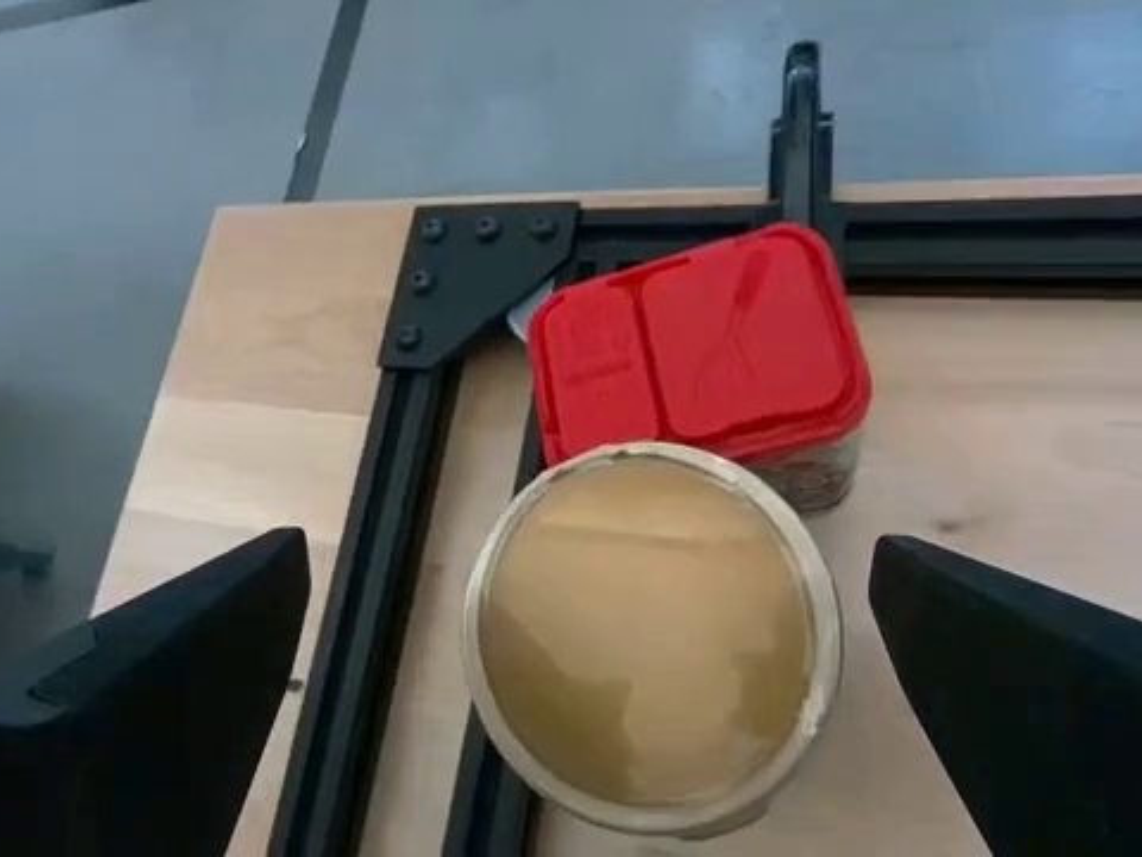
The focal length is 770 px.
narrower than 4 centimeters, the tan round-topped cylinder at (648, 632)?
nope
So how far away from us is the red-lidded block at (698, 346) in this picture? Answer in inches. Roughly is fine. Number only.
6
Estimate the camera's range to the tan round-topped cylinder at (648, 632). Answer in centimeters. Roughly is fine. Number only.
12
